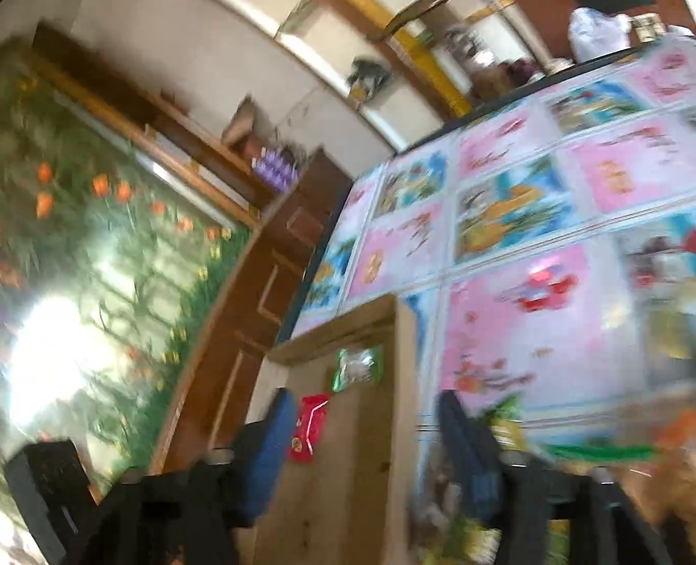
At what distance from the camera does point (382, 131) appear? Use cm. Tell me briefly.
Looks like 134 cm.

Give the depth of point (522, 490) relative to the camera. Use cm. Tell me briefly.
Roughly 6 cm.

So is point (112, 265) further from the camera than 140 cm, would you say? (Y/N)
N

quick check: point (467, 376) or point (160, 174) closer to cam? Tell me briefly.
Point (467, 376) is in front.

Is the gap between the camera and point (592, 390) smaller than 6.3 cm? (Y/N)
N

please estimate depth for point (150, 377)
Use cm. Tell me briefly.
Approximately 89 cm.

